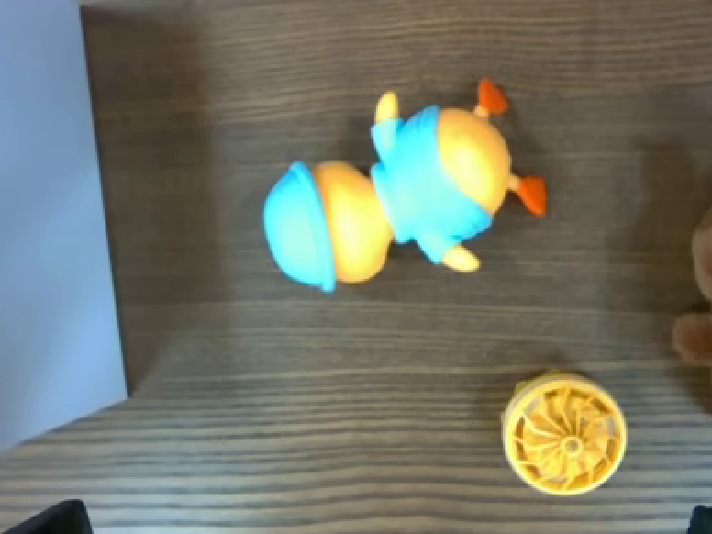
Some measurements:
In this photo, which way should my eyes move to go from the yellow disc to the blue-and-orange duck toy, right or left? Left
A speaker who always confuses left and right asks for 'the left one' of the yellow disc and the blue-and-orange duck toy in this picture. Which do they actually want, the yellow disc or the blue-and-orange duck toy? The yellow disc
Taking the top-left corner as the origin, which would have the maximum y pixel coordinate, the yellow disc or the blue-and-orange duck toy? The yellow disc
